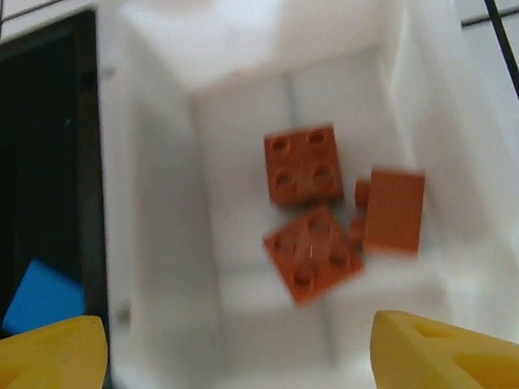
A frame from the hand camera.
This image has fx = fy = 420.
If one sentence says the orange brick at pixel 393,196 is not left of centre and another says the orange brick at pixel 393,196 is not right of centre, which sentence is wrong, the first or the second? The second
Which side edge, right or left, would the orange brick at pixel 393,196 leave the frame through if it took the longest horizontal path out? Left
